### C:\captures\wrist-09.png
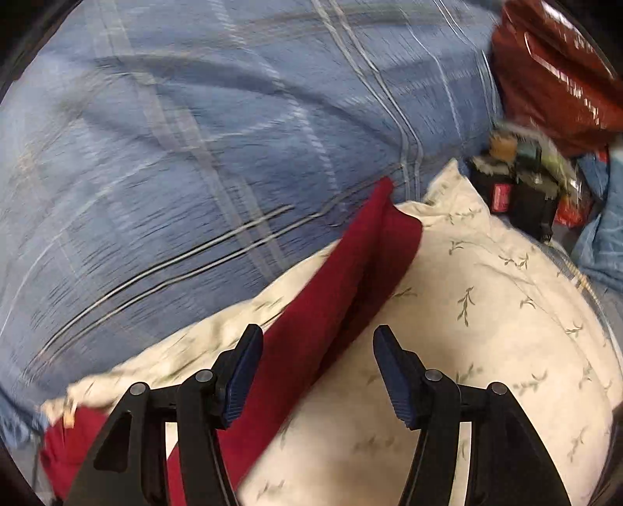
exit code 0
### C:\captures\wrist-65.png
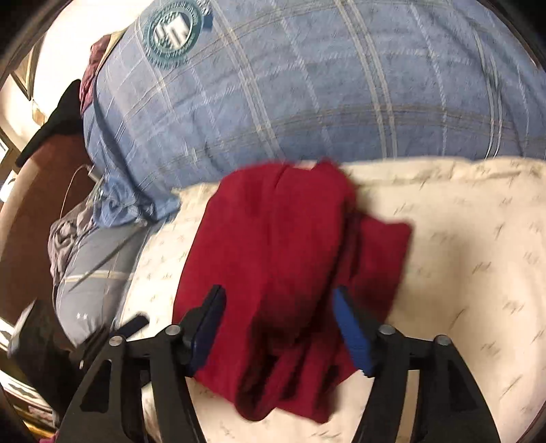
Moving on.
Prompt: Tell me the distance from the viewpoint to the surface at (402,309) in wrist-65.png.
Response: The depth is 14.2 cm.

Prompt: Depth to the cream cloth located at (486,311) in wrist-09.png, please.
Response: I'd estimate 13.4 cm.

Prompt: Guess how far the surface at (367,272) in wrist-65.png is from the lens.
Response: Maybe 15.6 cm.

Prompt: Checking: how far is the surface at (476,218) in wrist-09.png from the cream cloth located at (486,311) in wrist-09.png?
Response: I'd say 10.2 cm.

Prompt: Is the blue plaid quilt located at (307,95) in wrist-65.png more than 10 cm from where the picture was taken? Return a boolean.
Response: True

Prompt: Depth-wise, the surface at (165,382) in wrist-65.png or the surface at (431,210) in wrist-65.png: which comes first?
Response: The surface at (165,382) in wrist-65.png sits closer.

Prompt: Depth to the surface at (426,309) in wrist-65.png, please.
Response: The depth is 13.0 cm.

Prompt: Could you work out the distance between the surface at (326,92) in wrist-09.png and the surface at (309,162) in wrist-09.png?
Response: roughly 4.9 cm

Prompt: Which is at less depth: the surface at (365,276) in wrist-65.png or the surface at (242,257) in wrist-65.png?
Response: The surface at (365,276) in wrist-65.png.

